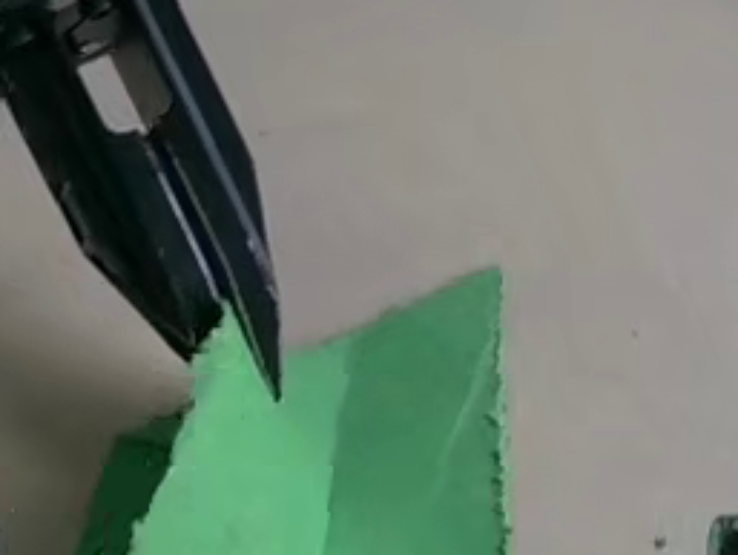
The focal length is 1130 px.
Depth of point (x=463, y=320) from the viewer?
0.232 meters

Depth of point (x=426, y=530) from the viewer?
0.190 meters

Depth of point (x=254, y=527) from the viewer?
0.171 meters

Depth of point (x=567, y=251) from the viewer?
0.256 meters

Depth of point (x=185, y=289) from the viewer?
0.176 meters

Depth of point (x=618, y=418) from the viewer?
0.219 meters

